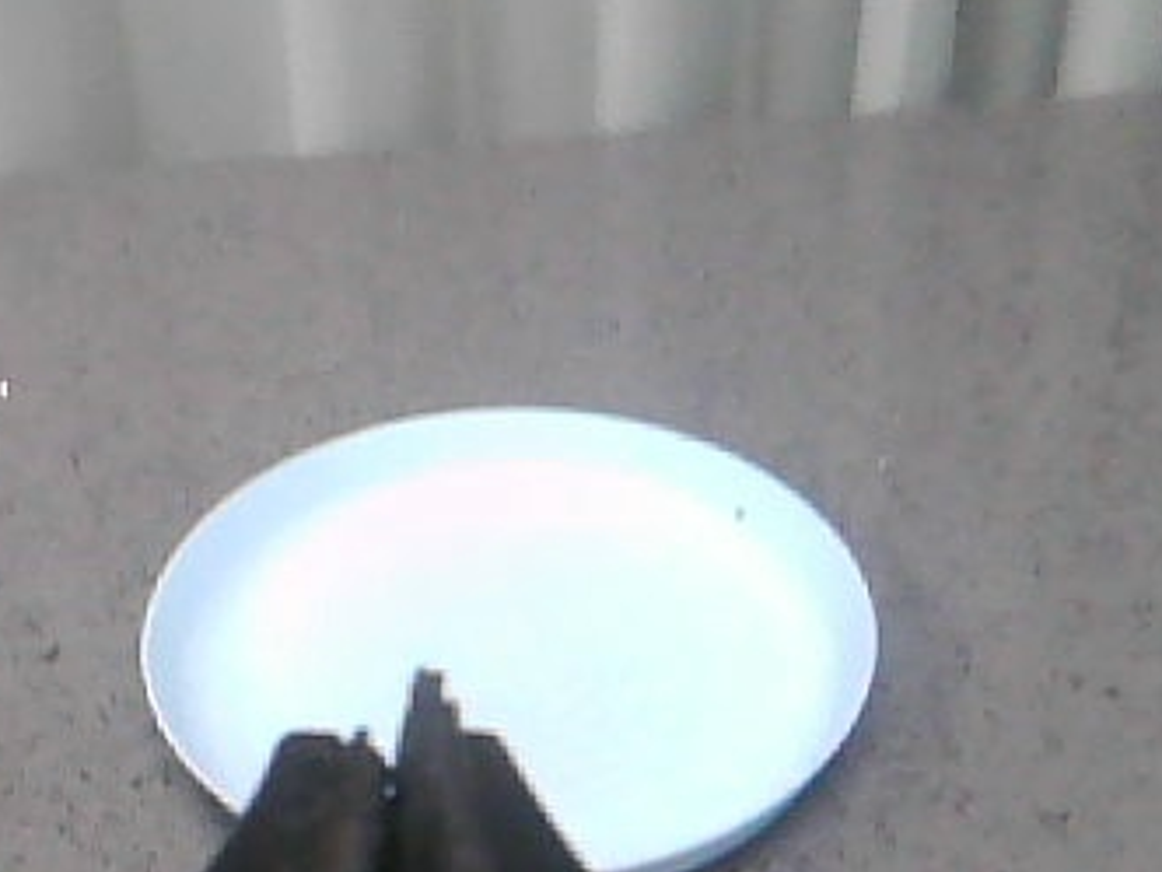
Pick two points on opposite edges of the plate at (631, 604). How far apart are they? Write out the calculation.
Physical size ≈ 18.4 cm
Edges: (172, 560), (864, 706)
Size in pixels = √((864 - 172)² + (706 - 560)²) = 707 px
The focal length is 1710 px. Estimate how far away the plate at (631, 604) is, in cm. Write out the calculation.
Depth = focal length × physical size / size in pixels = 1710 × 18.4 / 707 = 44.5 cm
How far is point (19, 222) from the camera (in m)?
0.696
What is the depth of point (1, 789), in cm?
42.6
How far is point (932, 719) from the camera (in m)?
0.424
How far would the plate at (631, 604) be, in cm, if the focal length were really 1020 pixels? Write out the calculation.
Depth = focal length × physical size / size in pixels = 1020 × 18.4 / 707 = 26.5 cm
